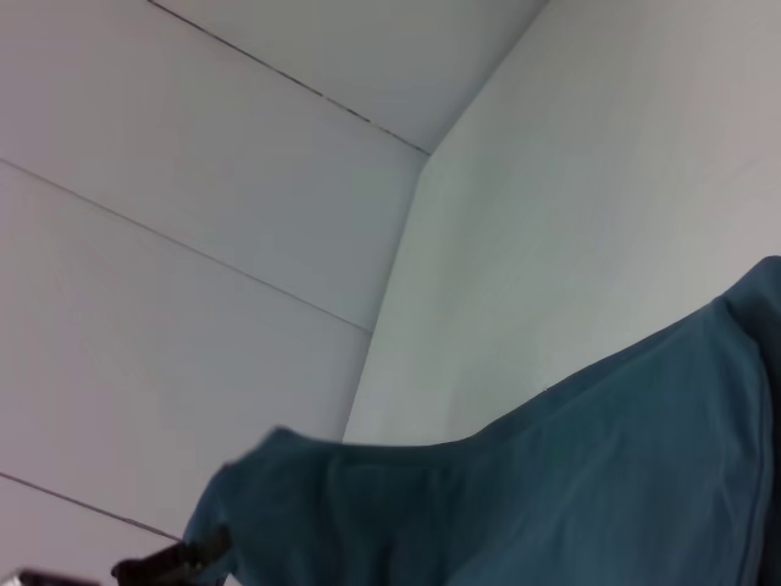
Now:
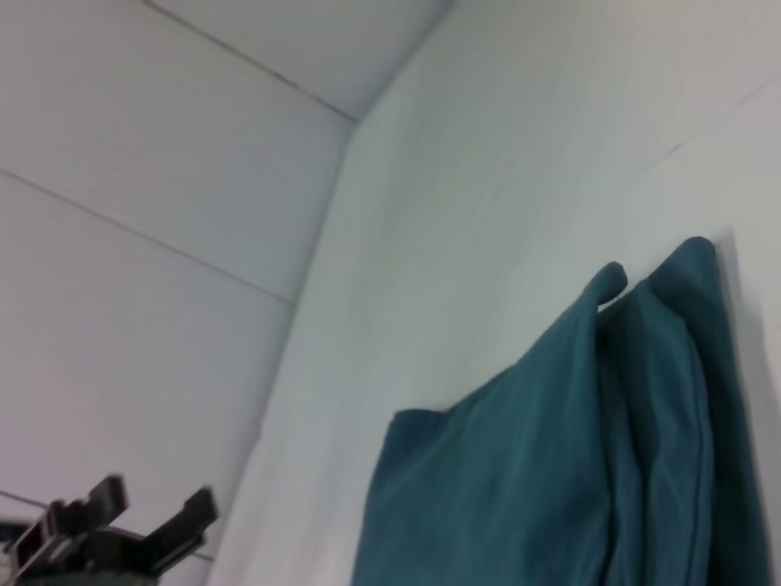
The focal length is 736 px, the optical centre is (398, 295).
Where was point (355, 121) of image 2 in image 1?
[427, 153]
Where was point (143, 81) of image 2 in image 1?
[228, 122]
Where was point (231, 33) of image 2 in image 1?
[308, 75]
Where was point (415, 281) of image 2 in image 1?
[489, 306]
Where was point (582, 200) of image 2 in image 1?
[656, 223]
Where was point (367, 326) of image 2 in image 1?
[442, 351]
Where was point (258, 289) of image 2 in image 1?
[334, 318]
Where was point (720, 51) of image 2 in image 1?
out of view
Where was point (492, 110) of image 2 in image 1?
[563, 139]
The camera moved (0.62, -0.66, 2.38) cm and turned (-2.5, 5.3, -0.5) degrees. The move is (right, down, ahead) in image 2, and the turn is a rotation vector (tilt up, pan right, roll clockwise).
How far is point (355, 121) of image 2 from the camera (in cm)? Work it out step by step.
In image 1: (427, 153)
Lens distortion: small
Without the rotation = (427, 153) rotated by (2.5, -5.3, 0.5) degrees = (360, 119)
Parallax in x = 360 - 355 = 5 px, too small to triangulate
Estimated depth ≈ 132.3 cm
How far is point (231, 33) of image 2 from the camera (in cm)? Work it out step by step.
In image 1: (308, 75)
Lens distortion: small
Without the rotation = (308, 75) rotated by (2.5, -5.3, 0.5) degrees = (238, 35)
Parallax in x = 238 - 231 = 7 px, too small to triangulate
Estimated depth ≈ 120.1 cm
